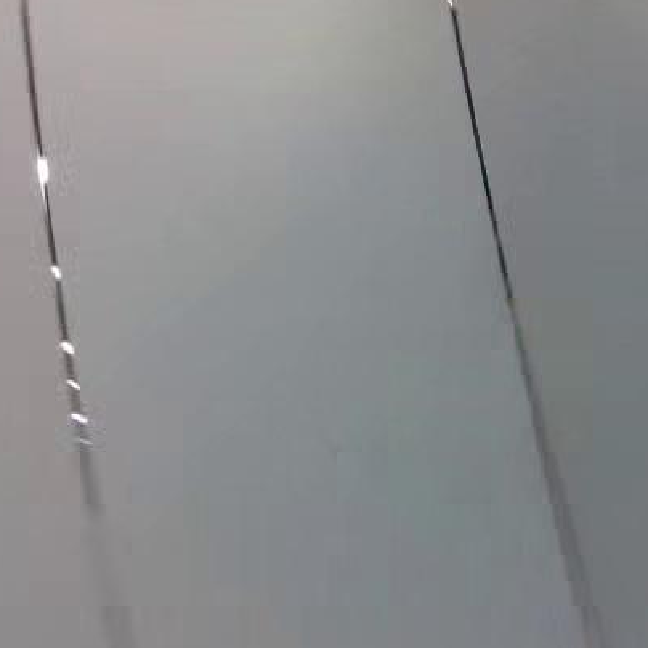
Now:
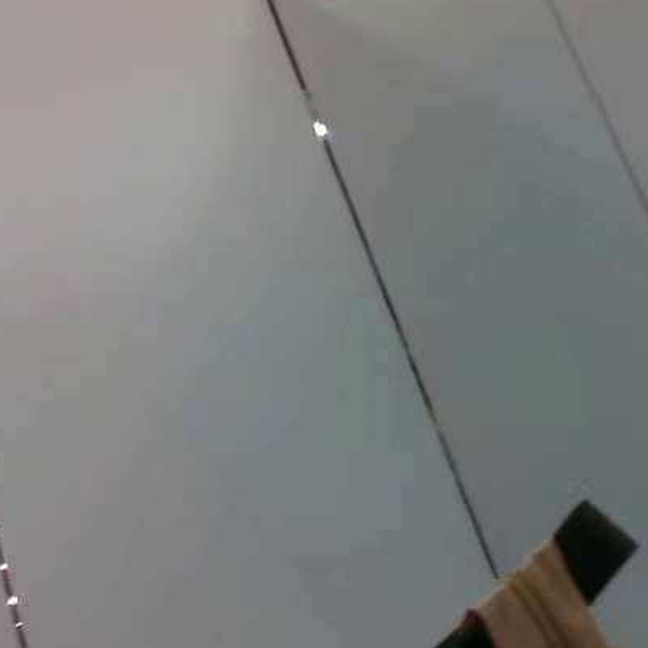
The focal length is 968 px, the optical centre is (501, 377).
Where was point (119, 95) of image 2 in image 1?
out of view
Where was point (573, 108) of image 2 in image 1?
out of view
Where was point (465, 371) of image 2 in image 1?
[551, 299]
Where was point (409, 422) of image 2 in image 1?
[483, 338]
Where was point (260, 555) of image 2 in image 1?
[314, 443]
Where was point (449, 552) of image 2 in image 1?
[499, 476]
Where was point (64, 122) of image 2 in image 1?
out of view
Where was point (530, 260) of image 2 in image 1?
[642, 200]
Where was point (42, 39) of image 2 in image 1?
out of view
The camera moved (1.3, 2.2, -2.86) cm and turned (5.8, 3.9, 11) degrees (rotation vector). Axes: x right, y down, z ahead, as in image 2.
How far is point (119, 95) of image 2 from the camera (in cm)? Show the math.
In image 1: out of view, so can't triangulate
Depth ≈ 98.0 cm
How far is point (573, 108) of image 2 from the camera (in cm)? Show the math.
In image 1: out of view, so can't triangulate
Depth ≈ 70.2 cm
